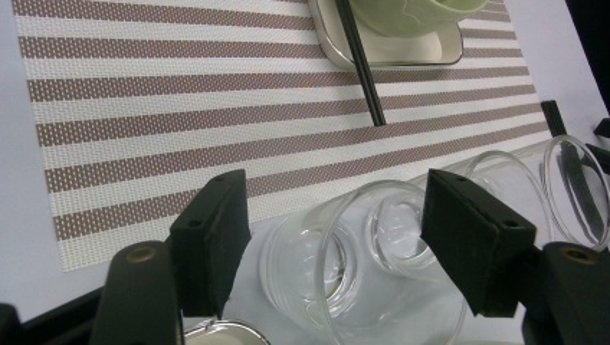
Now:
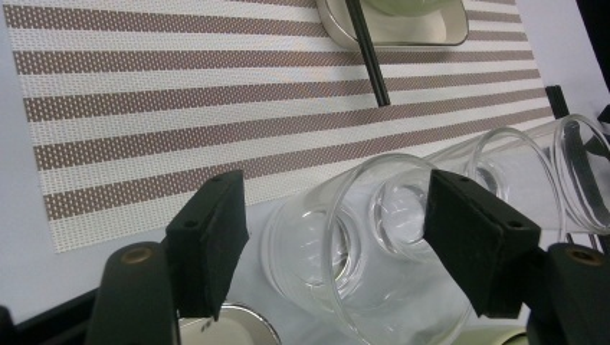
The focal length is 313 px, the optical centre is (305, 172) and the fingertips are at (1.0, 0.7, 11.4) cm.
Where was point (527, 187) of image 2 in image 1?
[520, 204]
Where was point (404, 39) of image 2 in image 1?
[401, 58]
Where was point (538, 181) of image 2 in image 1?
[530, 200]
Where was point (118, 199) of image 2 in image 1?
[123, 219]
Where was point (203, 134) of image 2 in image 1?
[205, 155]
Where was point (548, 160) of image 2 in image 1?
[540, 179]
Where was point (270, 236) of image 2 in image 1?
[269, 253]
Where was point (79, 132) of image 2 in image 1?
[87, 156]
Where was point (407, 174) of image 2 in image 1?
[403, 194]
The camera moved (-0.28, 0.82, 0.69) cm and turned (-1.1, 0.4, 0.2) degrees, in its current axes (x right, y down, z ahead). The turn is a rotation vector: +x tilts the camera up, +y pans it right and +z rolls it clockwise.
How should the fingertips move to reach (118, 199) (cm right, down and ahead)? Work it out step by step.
Same point in image 1: (123, 219)
Lens distortion: small
With the camera's turn undone = (123, 219) rotated by (1.1, -0.4, -0.2) degrees = (121, 214)
Shift in y = 214 - 199 = 15 px
Pixels from centre = 214 - 172 = 42 px
Depth = (focal length × move down - pixels from centre × move ahead) / shift = (313 × 0.82 - 42 × 0.69) / 15 = (256.66 - 28.98) / 15 = 227.68 / 15 = 15.2 cm
Right of the camera = (x - centre x) × depth / focal length = (118 - 305) × 15.2 / 313 = -9.1 cm
Down from the camera = (y - centre y) × depth / focal length = (199 - 172) × 15.2 / 313 = 1.3 cm
From the fingertips = (right, down, depth) - fingertips = (-9.1, 1.3, 15.2) - (1.0, 0.7, 11.4) = (-10.1, 0.6, 3.8) cm
Between the fingers? no
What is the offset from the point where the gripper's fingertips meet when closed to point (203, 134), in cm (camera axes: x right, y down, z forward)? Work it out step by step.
Same point in image 1: (205, 155)
Lens distortion: small
With the camera's turn undone = (205, 155) rotated by (1.1, -0.4, -0.2) degrees = (202, 149)
Shift in y = 149 - 134 = 15 px
Pixels from centre = 149 - 172 = -23 px
Depth = (focal length × move down - pixels from centre × move ahead) / shift = (313 × 0.82 - (-23) × 0.69) / 15 = (256.66 - (-15.87)) / 15 = 272.53 / 15 = 18.2 cm
Right of the camera = (x - centre x) × depth / focal length = (203 - 305) × 18.2 / 313 = -5.9 cm
Down from the camera = (y - centre y) × depth / focal length = (134 - 172) × 18.2 / 313 = -2.2 cm
From the fingertips = (right, down, depth) - fingertips = (-5.9, -2.2, 18.2) - (1.0, 0.7, 11.4) = (-6.9, -2.9, 6.8) cm
Between the fingers? no
